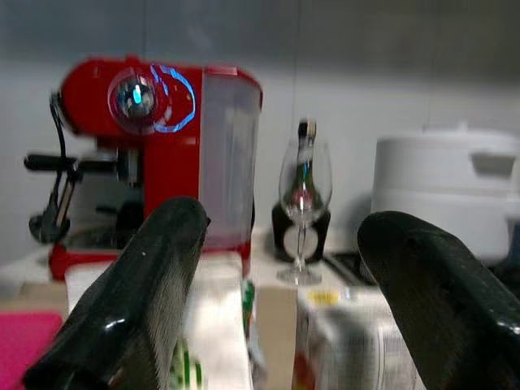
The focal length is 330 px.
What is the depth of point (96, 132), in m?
0.374
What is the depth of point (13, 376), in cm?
11.9
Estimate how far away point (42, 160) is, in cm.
43.7
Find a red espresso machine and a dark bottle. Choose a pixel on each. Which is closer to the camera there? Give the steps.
Red espresso machine: pixel (172, 127), depth ~ 37.8 cm
Dark bottle: pixel (284, 227), depth ~ 50.3 cm
Depths: 37.8 < 50.3
Answer: red espresso machine
